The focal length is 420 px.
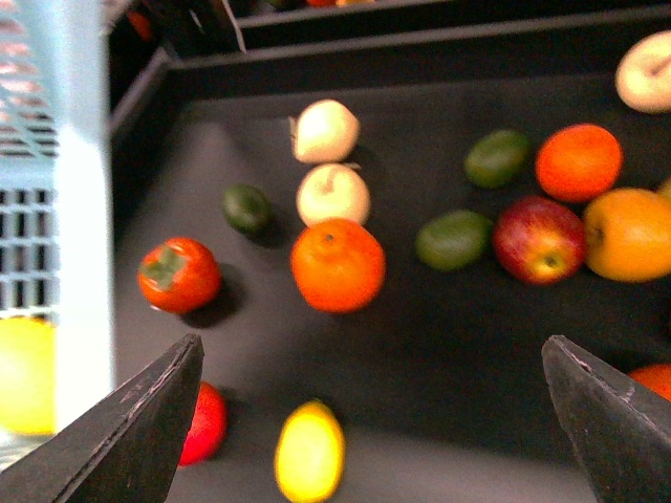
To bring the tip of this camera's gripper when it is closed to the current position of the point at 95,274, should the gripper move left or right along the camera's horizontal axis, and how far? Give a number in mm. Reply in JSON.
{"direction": "left", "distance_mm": 111}

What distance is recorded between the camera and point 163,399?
0.257ft

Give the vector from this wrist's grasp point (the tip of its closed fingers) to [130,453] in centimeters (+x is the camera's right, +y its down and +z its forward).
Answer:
(-4.2, 1.0, -3.1)

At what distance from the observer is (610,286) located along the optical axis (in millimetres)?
421

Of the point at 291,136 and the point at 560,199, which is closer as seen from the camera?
the point at 560,199

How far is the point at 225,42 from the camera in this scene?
2.444 ft

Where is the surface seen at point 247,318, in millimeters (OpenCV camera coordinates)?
(-105, 74, 500)

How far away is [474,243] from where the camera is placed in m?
0.449

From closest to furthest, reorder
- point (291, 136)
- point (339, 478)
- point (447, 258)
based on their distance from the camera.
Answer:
point (339, 478) → point (447, 258) → point (291, 136)

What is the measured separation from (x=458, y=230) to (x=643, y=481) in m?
0.397

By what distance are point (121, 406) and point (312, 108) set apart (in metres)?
0.580

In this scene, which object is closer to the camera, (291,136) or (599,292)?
(599,292)

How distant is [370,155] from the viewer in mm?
612

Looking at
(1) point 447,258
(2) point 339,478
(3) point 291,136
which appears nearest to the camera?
(2) point 339,478

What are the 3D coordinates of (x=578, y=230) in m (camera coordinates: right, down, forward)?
(0.233, -0.026, 0.399)

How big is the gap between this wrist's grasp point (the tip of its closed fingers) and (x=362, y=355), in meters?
0.351

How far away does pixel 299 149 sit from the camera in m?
0.610

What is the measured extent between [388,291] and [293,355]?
0.421ft

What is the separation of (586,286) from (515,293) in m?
0.070

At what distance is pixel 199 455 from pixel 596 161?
19.45 inches

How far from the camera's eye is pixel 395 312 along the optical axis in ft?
1.511

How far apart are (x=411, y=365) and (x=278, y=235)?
249 millimetres

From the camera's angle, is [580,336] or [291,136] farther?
[291,136]

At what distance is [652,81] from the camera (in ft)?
1.651

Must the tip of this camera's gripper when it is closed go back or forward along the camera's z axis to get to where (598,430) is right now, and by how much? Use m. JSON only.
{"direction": "back", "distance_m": 0.020}

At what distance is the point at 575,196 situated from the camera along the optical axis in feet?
1.488

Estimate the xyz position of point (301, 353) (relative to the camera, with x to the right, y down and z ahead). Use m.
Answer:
(-0.038, 0.107, 0.459)
